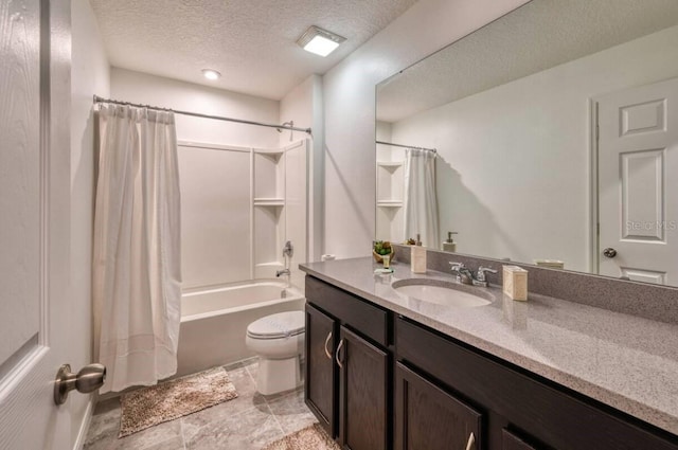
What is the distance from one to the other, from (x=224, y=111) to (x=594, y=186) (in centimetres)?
302

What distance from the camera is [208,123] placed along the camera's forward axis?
2.95m

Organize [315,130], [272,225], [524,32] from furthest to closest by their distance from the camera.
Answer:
[272,225], [315,130], [524,32]

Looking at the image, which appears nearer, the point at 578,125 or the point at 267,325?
the point at 578,125

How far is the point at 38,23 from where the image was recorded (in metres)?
0.46

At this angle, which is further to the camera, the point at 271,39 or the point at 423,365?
the point at 271,39

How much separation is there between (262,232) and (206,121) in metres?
1.25

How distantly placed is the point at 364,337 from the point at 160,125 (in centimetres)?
201

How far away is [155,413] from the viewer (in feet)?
5.94

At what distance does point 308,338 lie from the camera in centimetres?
171

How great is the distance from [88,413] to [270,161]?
8.15 feet

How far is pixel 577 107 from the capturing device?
1.12 m

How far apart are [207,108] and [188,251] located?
4.64ft

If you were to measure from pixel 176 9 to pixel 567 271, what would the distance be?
8.02 feet

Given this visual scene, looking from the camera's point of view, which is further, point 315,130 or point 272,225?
point 272,225

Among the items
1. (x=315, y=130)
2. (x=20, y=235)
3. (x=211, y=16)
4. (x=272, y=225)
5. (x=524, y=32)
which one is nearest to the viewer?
(x=20, y=235)

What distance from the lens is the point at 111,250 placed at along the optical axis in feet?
6.15

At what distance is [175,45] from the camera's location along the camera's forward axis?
2168mm

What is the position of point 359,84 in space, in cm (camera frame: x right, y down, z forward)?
(15, -103, 217)

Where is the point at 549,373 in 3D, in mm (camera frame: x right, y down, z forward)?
(455, 321, 642)

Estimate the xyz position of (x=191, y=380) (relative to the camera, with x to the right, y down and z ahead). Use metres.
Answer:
(-1.08, 1.13, 2.16)

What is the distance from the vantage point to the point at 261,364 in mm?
2002

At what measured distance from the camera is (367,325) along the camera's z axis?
1237mm
